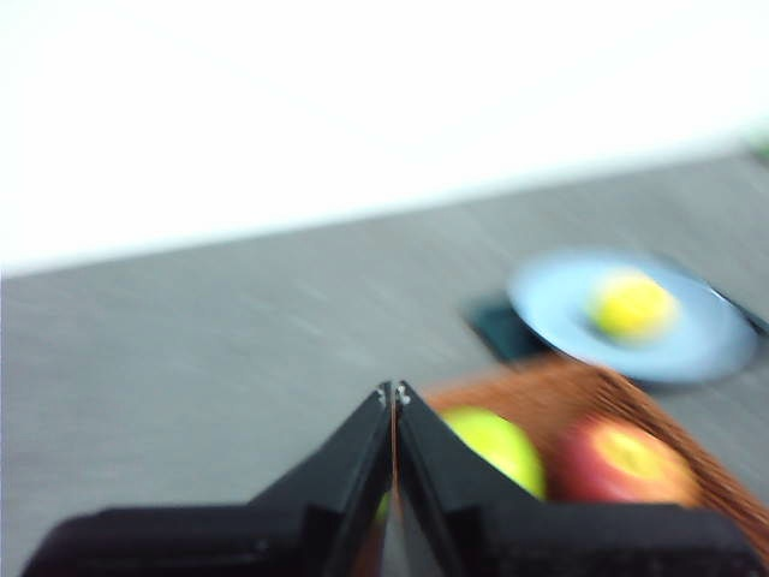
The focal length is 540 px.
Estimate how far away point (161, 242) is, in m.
0.76
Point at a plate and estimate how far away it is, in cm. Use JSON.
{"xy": [711, 344], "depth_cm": 52.3}
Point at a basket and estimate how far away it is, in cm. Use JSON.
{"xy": [703, 475], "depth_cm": 33.9}
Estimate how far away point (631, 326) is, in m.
0.52
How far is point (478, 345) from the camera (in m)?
0.55
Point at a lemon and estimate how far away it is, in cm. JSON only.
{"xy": [633, 307], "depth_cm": 51.3}
